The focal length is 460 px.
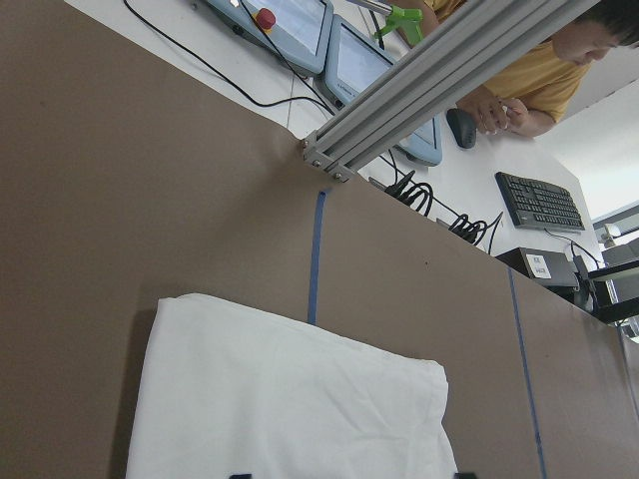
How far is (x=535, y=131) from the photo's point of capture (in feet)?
4.515

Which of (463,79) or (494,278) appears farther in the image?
(494,278)

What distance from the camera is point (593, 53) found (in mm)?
1111

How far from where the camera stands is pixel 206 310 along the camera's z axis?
0.382 m

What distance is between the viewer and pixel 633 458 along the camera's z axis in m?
0.801

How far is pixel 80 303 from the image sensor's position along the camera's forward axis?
1.061 feet

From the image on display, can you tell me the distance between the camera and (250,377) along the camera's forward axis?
15.15 inches

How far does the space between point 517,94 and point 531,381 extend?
0.930 metres

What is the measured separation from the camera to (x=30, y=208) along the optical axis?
32.6 cm

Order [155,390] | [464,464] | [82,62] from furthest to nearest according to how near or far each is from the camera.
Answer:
[464,464], [82,62], [155,390]

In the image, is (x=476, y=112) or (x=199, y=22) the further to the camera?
(x=476, y=112)

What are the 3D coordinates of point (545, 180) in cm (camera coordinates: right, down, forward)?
(67.9, -18.7, 139.6)

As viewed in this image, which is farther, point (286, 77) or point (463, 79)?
point (286, 77)

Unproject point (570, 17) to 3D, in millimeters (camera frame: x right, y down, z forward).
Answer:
(204, -183, 377)

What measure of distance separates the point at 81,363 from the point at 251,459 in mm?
145

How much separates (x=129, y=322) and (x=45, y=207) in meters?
0.102

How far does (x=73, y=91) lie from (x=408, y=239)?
414 mm

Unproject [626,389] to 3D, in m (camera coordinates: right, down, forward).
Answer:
(0.597, 0.288, 0.899)

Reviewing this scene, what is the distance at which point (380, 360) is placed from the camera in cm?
49.0

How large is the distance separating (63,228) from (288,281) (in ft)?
0.656

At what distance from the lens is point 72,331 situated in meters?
0.313

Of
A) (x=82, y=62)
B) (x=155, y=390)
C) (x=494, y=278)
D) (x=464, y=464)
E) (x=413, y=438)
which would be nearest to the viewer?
(x=155, y=390)

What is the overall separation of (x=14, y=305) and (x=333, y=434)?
0.898ft
